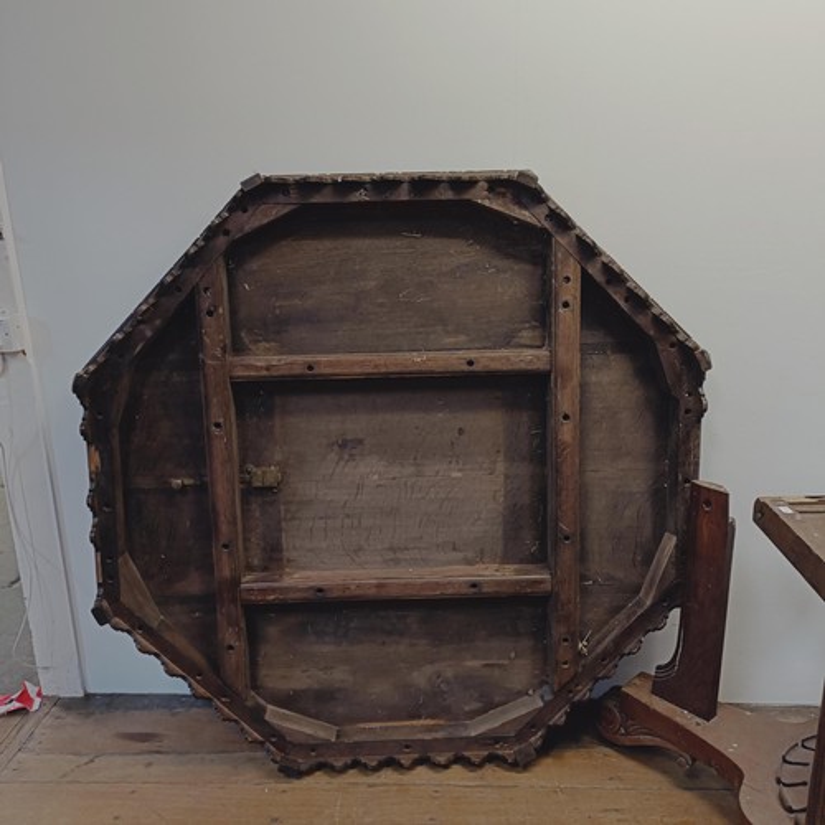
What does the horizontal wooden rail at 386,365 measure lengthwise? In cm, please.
Around 65.1 cm long.
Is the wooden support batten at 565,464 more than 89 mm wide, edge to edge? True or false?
false
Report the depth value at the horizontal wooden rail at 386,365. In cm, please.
About 233.2 cm.
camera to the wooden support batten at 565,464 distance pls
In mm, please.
About 2336 mm.
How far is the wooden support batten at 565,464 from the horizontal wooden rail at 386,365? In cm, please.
42.0 cm or so.
